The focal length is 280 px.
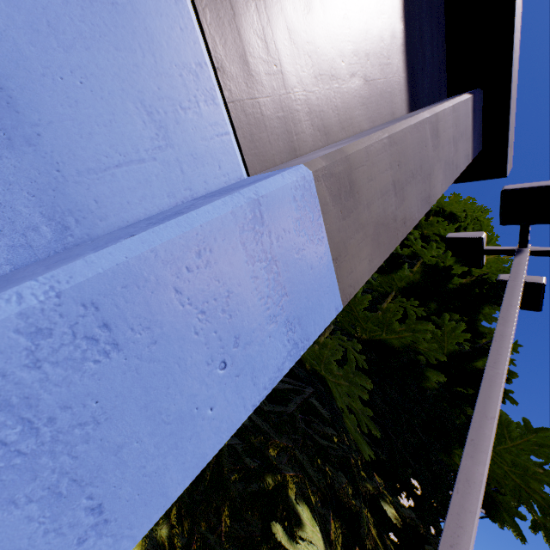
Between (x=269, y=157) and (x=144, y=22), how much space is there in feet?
3.05

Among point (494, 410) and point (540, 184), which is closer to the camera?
point (494, 410)

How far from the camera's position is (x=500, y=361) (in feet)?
10.4

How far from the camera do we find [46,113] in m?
1.07

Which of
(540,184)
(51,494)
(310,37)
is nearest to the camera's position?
(51,494)

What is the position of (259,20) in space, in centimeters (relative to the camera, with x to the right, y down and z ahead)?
(-10, -164, 177)

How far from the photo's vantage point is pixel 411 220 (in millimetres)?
2633

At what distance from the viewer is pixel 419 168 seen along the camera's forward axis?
2682 millimetres

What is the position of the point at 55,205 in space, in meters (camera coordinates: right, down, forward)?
(-0.89, -0.28, 1.12)

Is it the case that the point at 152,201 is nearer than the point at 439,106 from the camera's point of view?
Yes

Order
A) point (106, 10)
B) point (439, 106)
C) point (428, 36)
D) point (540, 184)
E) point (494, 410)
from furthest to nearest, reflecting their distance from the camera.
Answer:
1. point (540, 184)
2. point (428, 36)
3. point (439, 106)
4. point (494, 410)
5. point (106, 10)

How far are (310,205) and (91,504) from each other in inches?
58.5

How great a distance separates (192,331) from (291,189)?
0.83m

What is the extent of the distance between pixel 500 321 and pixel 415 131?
2.83m

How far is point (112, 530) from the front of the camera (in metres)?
0.90

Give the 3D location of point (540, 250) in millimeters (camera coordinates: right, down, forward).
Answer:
(4662, -431, 4836)

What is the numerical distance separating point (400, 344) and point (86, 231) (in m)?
3.65

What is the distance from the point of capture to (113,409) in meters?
0.87

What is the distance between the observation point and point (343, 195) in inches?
68.3

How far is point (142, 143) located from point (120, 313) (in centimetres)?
90

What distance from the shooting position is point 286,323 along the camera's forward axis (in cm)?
145

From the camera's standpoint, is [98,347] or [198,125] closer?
[98,347]

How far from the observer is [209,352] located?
3.66ft
